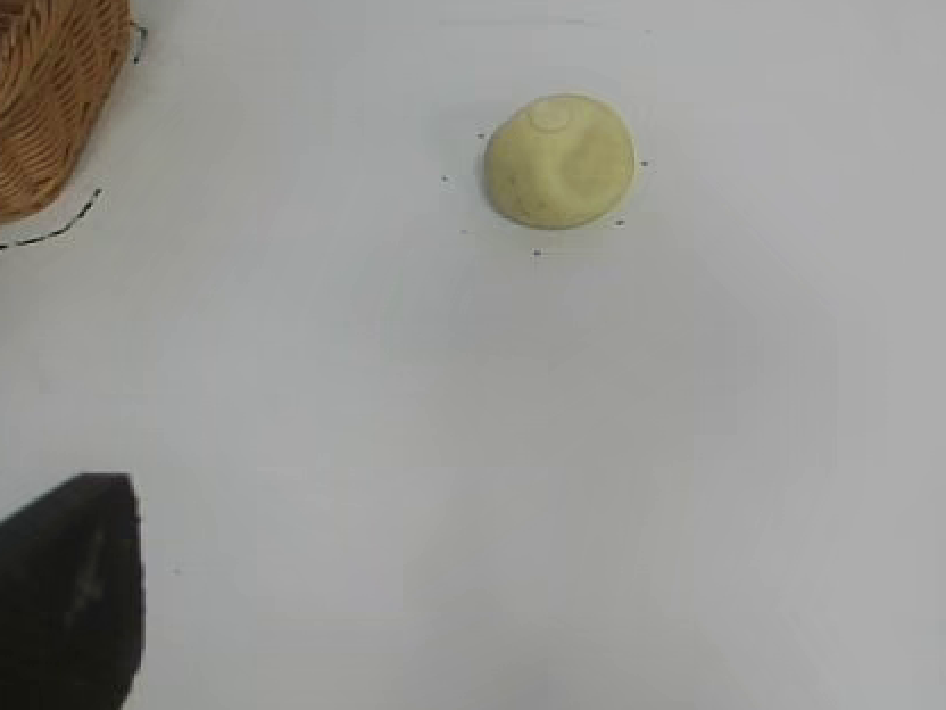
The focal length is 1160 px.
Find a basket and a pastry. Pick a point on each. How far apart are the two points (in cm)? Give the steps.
Basket: at (26, 80), depth ≈ 46.2 cm
Pastry: at (562, 160), depth ≈ 48.1 cm
Offset in the image plane ≈ 21.3 cm
Depth offset = 48.1 - 46.2 = 1.9 cm
Straight-line distance = √(offset in the image plane² + depth offset²) = √(21.3² + 1.9²) = 21.4 cm
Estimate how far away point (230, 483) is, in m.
0.408
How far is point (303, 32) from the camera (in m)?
0.605
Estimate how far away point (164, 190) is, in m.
0.519
